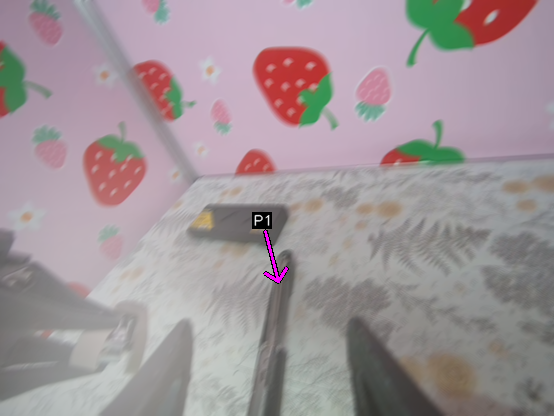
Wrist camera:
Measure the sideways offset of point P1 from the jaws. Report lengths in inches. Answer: 0.7 inches to the right
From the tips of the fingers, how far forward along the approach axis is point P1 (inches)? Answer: About 9.0 inches
